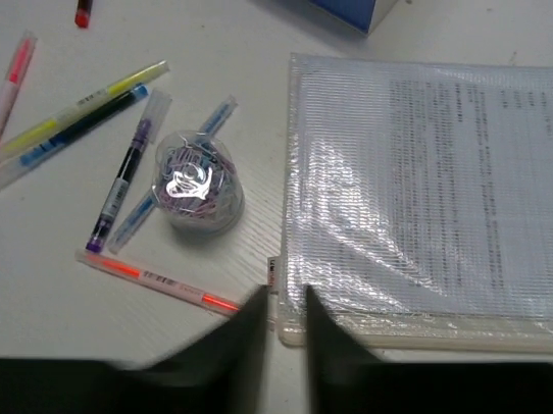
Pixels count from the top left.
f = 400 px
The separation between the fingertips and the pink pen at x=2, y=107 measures 0.32 meters.
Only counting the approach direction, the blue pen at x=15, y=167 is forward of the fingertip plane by 0.16 meters.
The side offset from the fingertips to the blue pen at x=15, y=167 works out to 0.21 meters left.
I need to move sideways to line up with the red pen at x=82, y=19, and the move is 0.19 meters left.
